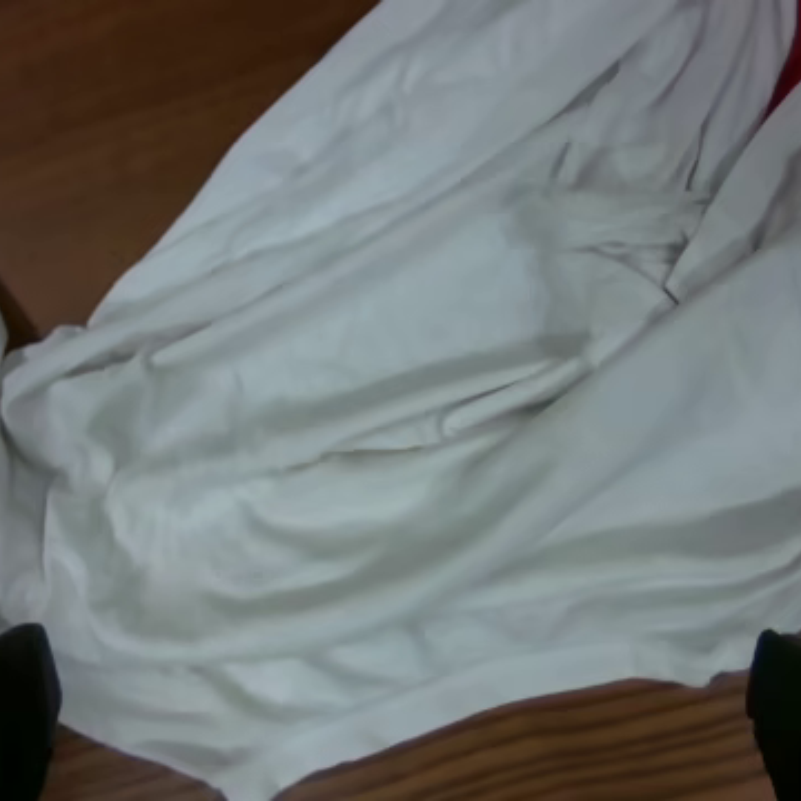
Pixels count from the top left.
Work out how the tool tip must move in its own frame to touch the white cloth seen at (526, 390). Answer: It's 0.045 meters to the right, 0.056 meters down and 0.216 meters forward in the gripper's frame.
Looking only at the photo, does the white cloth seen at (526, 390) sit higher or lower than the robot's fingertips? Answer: The white cloth seen at (526, 390) is higher in the photo.
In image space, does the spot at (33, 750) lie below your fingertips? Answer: Yes.
